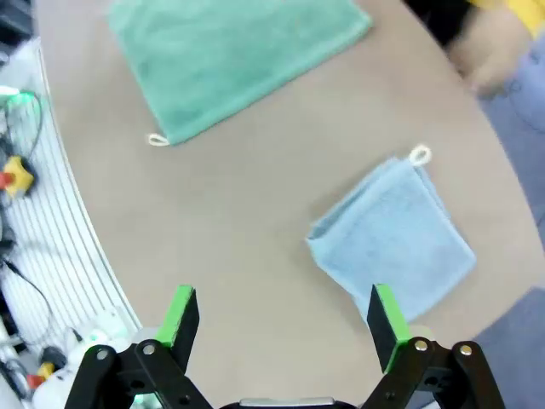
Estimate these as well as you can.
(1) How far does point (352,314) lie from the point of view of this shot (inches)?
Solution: I'd say 15.1 inches.
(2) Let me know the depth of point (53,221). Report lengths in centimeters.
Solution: 58.6 centimeters, roughly.
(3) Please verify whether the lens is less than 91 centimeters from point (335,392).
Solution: yes
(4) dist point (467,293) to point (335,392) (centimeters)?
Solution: 23.5 centimeters
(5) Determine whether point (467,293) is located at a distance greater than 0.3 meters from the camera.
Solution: yes
